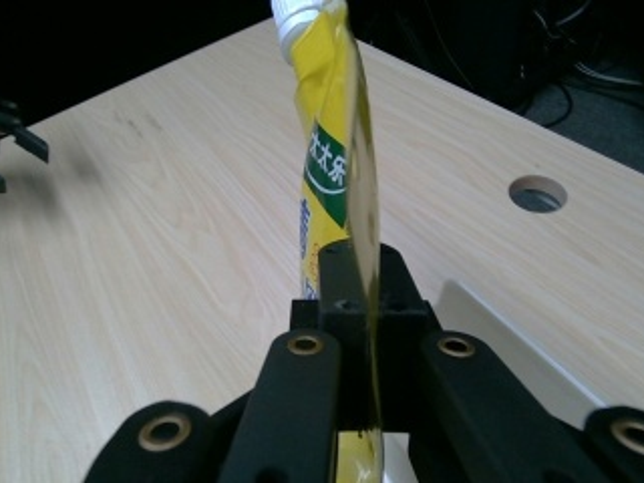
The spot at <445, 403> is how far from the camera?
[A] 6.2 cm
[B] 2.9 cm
[A]
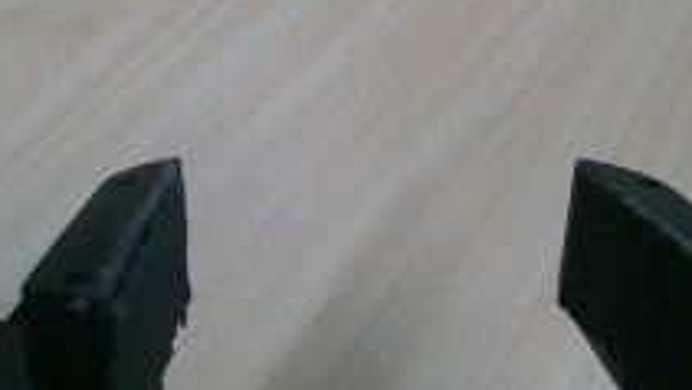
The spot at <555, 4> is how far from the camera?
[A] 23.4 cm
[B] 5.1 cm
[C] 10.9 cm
[A]
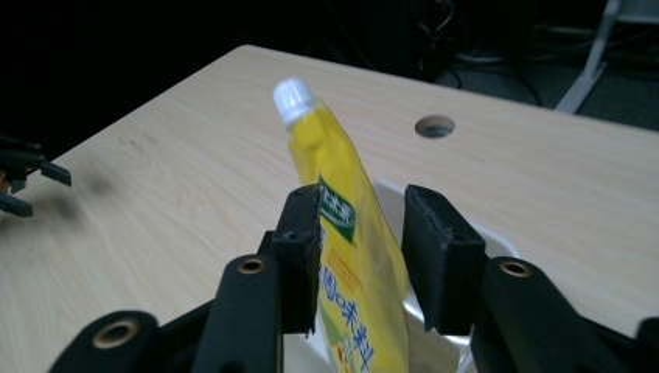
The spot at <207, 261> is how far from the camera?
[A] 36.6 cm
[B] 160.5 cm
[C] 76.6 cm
[A]
